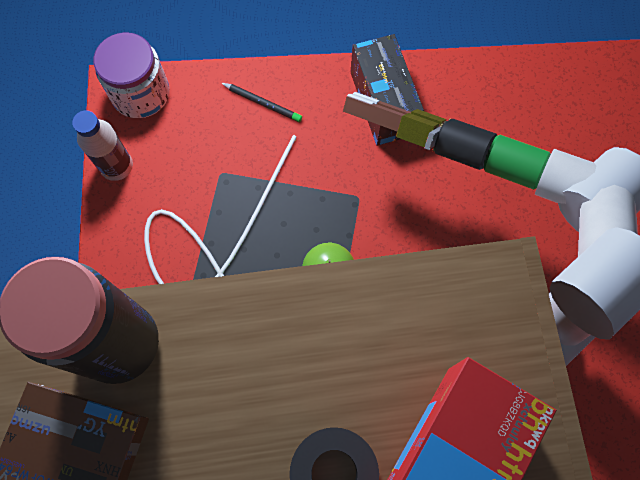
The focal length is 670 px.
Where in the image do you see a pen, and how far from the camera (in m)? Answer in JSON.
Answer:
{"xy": [263, 102], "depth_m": 0.973}

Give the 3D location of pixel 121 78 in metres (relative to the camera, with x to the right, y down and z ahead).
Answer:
(-0.262, -0.213, 0.888)

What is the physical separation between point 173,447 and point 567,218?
1.618 ft

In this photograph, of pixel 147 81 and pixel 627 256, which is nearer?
pixel 627 256

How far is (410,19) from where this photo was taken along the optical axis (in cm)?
205.9

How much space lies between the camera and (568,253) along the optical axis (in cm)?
91.6

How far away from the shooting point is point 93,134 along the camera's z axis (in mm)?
834

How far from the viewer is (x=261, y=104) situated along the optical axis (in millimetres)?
976

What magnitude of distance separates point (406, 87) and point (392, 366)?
50.7 cm

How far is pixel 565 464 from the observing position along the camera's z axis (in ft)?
1.592

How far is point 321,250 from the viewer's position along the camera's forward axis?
0.854 meters

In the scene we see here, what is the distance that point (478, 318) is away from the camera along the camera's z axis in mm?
517

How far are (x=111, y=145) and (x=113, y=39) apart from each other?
0.504ft

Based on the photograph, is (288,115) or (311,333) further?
(288,115)

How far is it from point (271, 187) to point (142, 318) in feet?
1.625

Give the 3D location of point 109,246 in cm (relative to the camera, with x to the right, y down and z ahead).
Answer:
(-28.8, 0.9, 91.9)

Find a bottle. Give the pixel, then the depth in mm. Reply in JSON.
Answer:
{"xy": [102, 146], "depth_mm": 856}

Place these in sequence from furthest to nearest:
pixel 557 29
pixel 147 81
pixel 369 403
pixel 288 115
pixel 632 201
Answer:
pixel 557 29
pixel 288 115
pixel 147 81
pixel 632 201
pixel 369 403

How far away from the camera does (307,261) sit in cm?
85.7
